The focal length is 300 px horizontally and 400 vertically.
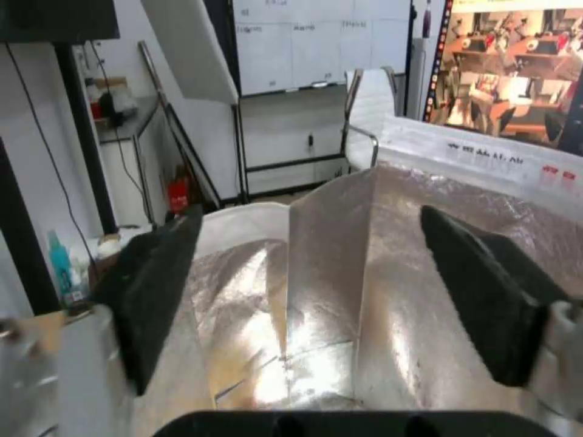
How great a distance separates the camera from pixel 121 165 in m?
1.59

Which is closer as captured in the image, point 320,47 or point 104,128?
point 104,128

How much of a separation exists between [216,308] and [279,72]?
7.996 ft

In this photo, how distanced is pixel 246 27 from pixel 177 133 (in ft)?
2.83

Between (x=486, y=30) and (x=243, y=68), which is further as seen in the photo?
(x=243, y=68)

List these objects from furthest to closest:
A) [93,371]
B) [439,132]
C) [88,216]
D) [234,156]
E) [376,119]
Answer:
[234,156]
[376,119]
[88,216]
[439,132]
[93,371]

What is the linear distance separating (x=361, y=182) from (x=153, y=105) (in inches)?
90.68

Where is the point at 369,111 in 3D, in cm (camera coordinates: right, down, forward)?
(60.2, -59.1, 227.9)

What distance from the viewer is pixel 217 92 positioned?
5.184 ft

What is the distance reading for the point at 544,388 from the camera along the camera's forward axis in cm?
7.2

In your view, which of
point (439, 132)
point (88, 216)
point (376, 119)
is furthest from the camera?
point (376, 119)

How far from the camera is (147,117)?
1.99 m

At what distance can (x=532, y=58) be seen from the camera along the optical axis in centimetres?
90.9

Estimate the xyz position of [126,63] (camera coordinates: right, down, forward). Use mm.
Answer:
(-1314, -897, 2356)

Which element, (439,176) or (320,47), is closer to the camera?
(439,176)

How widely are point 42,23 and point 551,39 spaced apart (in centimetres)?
138.8

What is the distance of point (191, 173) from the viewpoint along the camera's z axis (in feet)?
8.50

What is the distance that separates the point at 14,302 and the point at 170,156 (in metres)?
2.02

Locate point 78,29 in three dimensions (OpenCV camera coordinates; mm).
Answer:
(-635, -410, 880)

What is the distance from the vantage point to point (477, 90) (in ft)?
3.39

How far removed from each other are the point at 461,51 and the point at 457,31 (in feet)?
0.19

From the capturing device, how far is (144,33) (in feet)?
7.66

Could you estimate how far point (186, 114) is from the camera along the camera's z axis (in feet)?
8.47
